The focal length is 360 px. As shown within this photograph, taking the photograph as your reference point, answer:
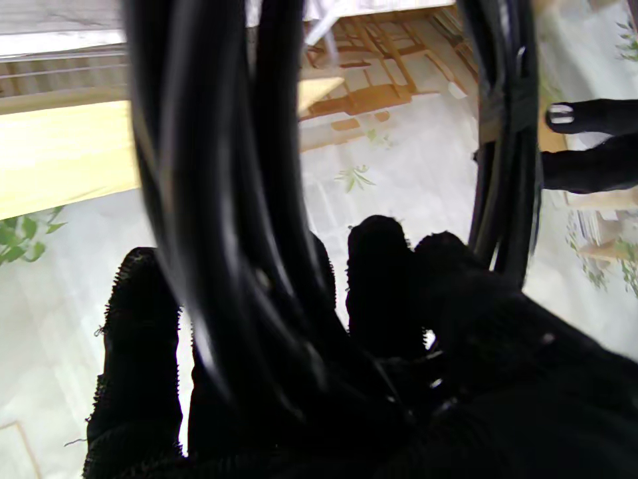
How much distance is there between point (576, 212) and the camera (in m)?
1.057

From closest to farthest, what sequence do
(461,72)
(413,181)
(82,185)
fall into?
(82,185)
(413,181)
(461,72)

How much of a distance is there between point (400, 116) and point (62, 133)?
2.405 feet

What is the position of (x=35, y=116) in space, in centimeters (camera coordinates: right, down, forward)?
(-12.6, -5.5, 15.9)

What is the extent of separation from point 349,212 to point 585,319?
0.778m

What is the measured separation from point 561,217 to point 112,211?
110.5 centimetres

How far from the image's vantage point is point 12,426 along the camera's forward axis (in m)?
0.524

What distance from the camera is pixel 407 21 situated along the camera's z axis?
941mm

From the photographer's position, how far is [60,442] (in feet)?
1.771

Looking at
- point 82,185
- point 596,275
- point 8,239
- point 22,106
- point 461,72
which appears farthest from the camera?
point 596,275

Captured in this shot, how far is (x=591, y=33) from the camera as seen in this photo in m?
1.132

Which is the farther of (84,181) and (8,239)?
(8,239)

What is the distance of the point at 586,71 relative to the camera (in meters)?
1.133

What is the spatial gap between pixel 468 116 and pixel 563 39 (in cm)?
56.8

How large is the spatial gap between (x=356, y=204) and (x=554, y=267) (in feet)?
2.033

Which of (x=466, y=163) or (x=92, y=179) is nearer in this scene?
(x=92, y=179)

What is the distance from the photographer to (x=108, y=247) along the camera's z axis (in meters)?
0.588

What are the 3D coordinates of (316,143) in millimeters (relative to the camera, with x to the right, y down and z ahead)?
(-5, -192, 730)

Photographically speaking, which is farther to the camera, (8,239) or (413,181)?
(413,181)

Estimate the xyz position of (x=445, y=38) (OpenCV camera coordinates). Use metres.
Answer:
(0.331, -0.526, 0.955)

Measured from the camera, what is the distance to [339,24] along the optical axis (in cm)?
85.0

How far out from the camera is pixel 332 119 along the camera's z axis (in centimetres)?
75.4

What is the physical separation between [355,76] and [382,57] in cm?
10.7
